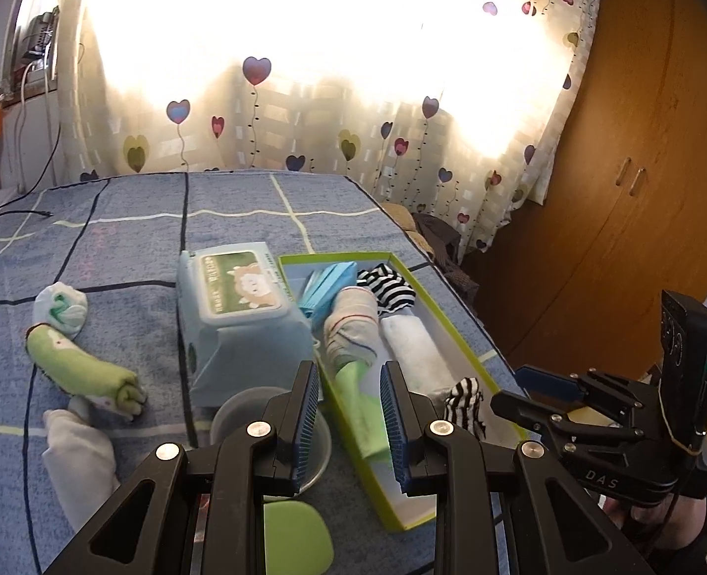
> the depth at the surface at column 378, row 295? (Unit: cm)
33.6
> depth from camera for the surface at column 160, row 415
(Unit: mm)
183
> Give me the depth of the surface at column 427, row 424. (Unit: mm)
79
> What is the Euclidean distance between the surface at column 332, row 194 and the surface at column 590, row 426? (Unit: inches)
20.8
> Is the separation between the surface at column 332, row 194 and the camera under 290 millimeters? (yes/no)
no
